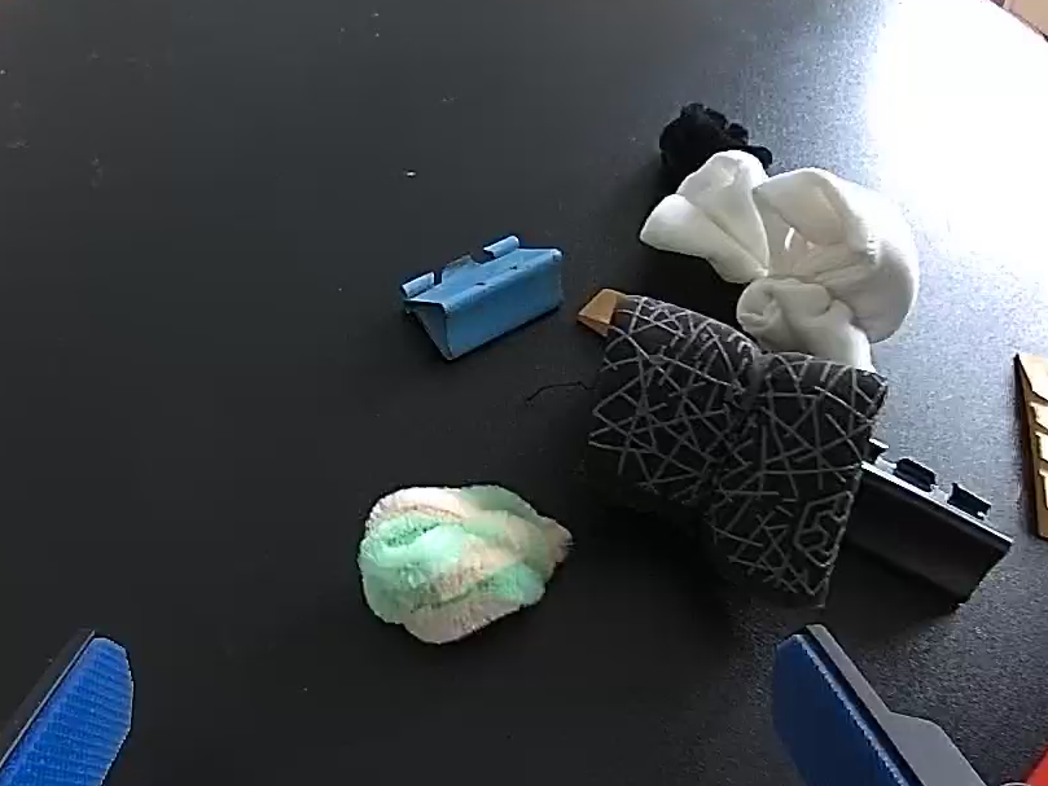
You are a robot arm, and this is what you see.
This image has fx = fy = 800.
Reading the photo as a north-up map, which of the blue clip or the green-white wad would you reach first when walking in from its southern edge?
the green-white wad

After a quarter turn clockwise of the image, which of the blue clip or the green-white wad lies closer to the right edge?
the blue clip

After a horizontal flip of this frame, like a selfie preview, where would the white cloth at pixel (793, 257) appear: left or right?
left

